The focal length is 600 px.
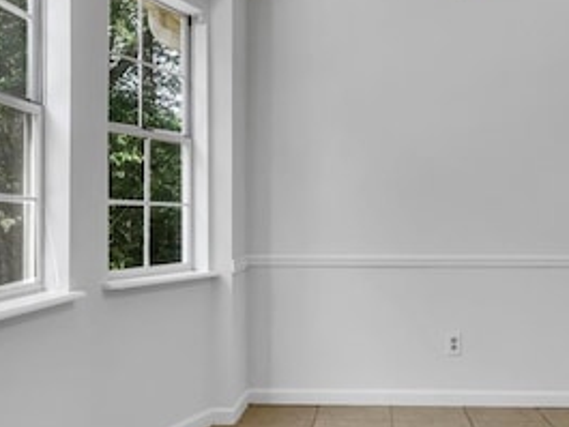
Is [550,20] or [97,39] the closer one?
[97,39]

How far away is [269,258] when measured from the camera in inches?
137

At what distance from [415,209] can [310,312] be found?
848 millimetres

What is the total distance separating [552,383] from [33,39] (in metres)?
3.05

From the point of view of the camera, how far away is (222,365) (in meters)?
3.16

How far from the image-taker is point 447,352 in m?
3.31

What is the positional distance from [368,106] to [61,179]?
1719mm

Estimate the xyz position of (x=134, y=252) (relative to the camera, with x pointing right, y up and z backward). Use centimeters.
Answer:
(-67, -18, -287)

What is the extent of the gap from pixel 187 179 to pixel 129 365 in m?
0.97

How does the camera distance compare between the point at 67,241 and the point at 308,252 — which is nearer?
the point at 67,241

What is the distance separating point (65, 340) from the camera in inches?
90.2

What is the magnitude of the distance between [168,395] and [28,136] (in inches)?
52.4

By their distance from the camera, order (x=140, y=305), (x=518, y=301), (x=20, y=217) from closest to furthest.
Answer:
(x=20, y=217) → (x=140, y=305) → (x=518, y=301)

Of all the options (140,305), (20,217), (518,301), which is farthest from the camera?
(518,301)

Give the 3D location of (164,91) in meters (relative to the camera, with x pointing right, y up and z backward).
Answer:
(-0.56, 0.60, -3.04)

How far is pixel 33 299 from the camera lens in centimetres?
215

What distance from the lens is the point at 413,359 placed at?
3.34 metres

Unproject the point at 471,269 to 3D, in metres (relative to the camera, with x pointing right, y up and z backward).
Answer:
(1.08, -0.32, -3.29)

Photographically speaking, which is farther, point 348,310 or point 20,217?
point 348,310

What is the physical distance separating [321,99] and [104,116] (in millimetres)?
1284

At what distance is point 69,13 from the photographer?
7.76 ft

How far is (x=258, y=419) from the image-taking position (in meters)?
3.21

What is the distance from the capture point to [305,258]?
3.43 m
